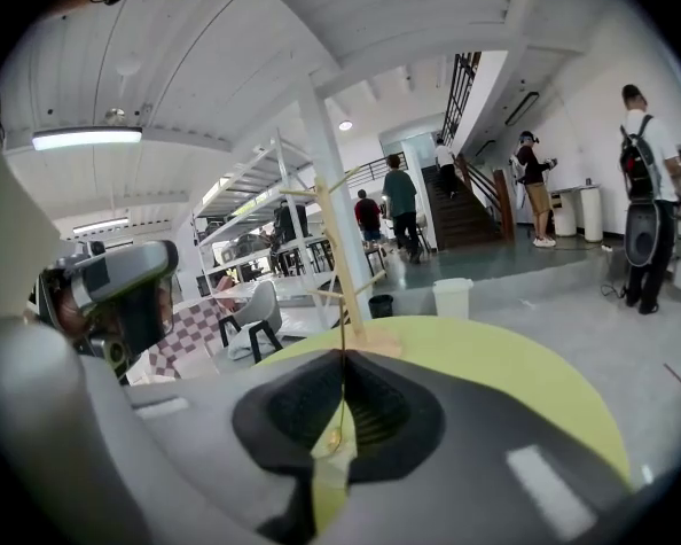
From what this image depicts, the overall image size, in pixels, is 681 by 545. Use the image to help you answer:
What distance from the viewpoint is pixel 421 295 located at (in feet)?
5.788

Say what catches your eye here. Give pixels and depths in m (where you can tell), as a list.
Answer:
- spoon (342, 327)
- white bin (452, 297): 1.298 m

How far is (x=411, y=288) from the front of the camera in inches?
73.85

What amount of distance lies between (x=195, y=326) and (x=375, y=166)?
839.6cm

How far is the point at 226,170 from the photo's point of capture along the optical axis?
2.480 m

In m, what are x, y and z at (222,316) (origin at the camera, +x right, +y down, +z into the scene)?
(-1.105, 0.418, 1.441)

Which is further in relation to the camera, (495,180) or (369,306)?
(495,180)

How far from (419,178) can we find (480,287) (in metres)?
2.621

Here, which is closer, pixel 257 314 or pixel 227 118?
pixel 257 314

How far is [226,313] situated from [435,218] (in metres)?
3.771

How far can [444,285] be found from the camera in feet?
4.441

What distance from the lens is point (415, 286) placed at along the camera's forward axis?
1.904 meters

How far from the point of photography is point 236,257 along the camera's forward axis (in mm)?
2025

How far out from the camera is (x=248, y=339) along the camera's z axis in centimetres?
97.3

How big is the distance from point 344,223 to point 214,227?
202.4 centimetres

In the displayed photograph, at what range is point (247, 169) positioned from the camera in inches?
58.63

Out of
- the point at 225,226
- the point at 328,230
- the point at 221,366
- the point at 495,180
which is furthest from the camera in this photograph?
the point at 495,180

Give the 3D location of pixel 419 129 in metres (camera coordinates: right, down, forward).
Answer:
(3.905, -7.143, 6.590)
